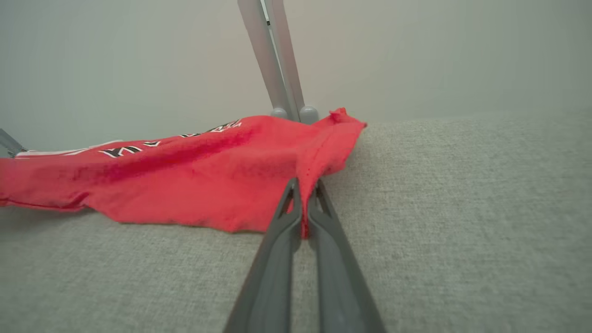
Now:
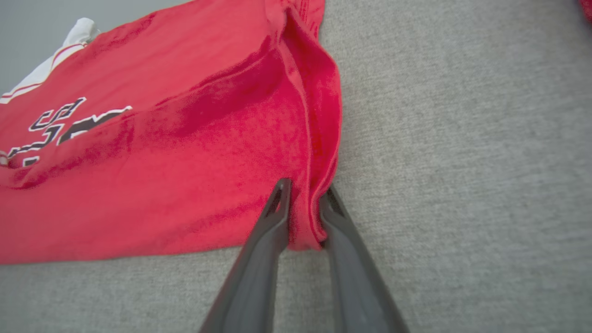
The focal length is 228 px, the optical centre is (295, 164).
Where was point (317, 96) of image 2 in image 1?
moved
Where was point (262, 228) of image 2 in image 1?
on the gripper
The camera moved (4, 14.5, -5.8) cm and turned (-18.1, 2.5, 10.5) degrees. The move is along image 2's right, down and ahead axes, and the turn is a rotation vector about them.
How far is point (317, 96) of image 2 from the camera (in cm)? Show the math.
Same point in image 1: it moved, so can't triangulate
Estimated depth ≈ 10.9 cm
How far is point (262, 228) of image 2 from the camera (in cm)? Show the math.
Same point in image 1: it moves with the camera, so can't triangulate
Estimated depth ≈ 7.4 cm
